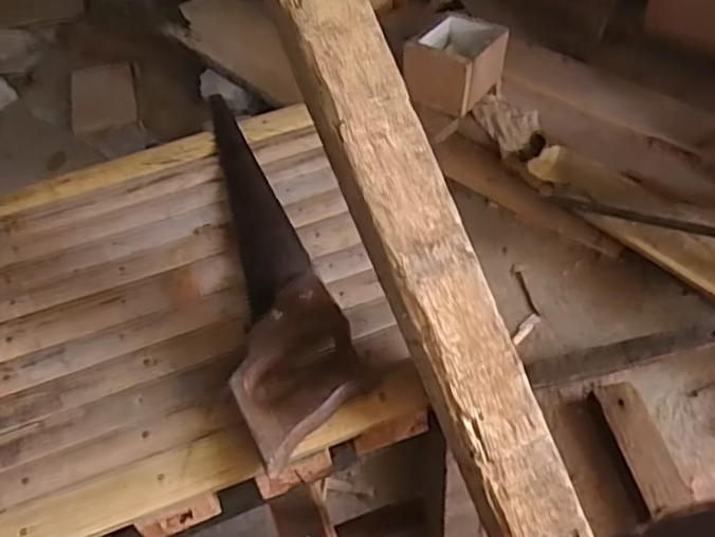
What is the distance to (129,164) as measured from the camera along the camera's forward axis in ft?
2.18

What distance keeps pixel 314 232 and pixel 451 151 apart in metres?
0.68

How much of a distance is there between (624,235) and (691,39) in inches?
17.47

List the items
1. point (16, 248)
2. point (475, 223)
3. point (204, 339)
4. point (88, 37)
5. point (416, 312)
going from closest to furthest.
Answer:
point (416, 312) → point (204, 339) → point (16, 248) → point (475, 223) → point (88, 37)

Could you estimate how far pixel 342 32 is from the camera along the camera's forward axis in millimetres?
430

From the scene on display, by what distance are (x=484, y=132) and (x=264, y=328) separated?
2.659ft

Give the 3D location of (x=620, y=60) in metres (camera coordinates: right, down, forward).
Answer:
(0.497, -0.393, 1.278)

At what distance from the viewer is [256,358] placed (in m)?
0.48

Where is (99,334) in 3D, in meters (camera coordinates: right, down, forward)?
(-0.201, 0.052, 0.528)

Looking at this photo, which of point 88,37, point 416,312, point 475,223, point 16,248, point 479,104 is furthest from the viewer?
point 88,37

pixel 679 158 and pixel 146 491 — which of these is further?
pixel 679 158

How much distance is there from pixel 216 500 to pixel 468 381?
0.19 m

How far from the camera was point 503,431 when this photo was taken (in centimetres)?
43.7

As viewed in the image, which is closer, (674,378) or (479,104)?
(674,378)

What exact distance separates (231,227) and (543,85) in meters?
0.81

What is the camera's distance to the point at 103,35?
62.63 inches

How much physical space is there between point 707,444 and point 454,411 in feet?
1.86

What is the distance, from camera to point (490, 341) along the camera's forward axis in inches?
17.34

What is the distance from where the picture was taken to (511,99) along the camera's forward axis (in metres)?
1.21

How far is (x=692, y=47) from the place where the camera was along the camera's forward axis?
48.03 inches

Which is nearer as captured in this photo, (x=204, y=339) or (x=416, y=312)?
(x=416, y=312)

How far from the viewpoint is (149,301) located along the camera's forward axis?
54.8cm

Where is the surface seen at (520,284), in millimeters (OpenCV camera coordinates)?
(247, 25, 1020)
